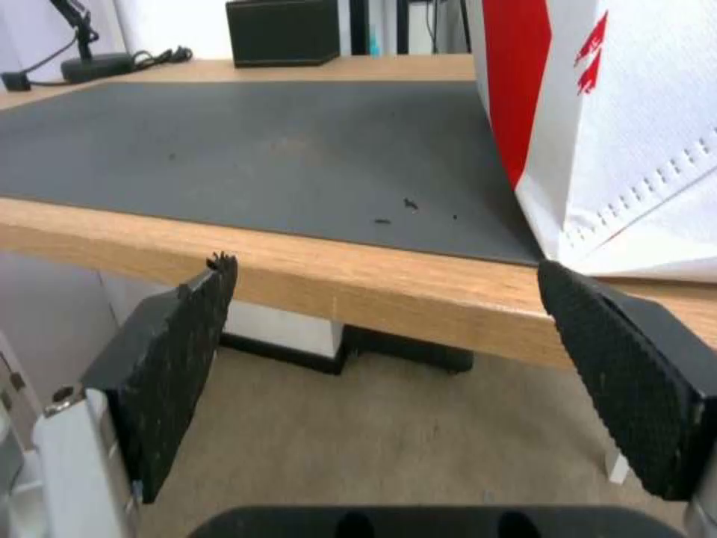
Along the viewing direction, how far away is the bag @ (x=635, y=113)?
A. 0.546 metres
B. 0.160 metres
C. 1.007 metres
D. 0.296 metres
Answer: B.
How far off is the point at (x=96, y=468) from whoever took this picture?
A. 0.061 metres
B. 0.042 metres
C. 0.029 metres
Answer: A.
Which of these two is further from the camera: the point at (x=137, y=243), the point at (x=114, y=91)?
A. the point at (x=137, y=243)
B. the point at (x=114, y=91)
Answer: B.
